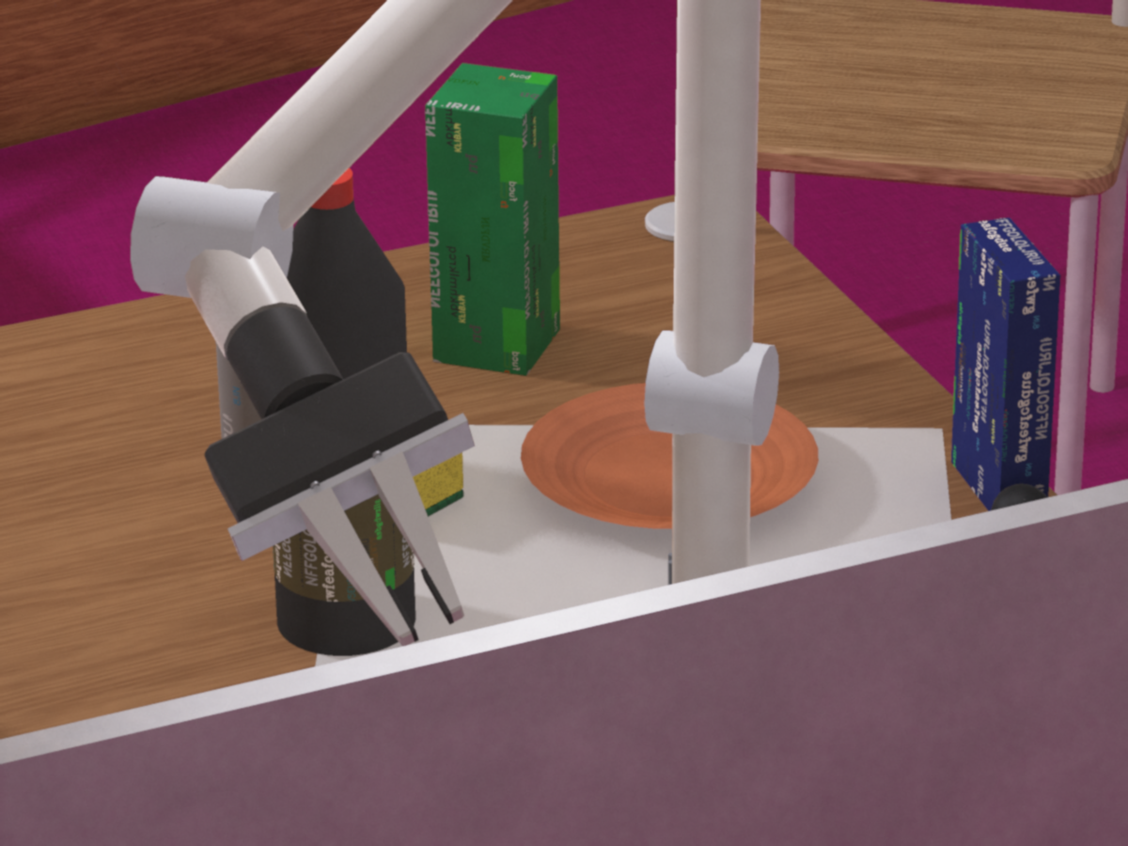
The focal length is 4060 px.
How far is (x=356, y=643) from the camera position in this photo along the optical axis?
252.2 centimetres

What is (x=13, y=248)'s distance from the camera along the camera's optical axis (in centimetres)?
505.7

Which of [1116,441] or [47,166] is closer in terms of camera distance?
[1116,441]

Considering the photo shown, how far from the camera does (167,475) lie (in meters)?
2.727

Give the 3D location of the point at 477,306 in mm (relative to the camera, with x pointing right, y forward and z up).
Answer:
(-61, 2829, 81)

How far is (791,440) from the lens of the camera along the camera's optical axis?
2727mm

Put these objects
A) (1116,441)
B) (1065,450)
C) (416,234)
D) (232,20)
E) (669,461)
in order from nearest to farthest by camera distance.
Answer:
1. (669,461)
2. (1065,450)
3. (1116,441)
4. (416,234)
5. (232,20)

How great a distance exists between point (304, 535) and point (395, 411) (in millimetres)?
498

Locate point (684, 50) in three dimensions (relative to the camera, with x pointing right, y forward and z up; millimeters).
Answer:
(69, 2302, 211)

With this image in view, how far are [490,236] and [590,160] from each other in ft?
8.123

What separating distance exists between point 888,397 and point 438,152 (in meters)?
0.355

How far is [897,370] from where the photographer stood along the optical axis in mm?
2845

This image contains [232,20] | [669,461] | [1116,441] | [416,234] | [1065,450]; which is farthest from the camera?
[232,20]

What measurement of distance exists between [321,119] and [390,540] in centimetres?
45.9

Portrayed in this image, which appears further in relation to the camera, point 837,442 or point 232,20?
point 232,20

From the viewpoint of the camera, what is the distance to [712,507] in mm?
2427

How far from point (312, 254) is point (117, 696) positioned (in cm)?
30.5

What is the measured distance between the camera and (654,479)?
2.706 m

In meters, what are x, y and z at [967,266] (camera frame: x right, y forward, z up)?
(0.263, 2.642, 0.102)

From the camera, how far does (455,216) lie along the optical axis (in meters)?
2.800

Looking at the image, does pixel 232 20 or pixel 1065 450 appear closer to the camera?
pixel 1065 450

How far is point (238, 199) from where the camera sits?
6.807ft

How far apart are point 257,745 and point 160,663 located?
1.940ft
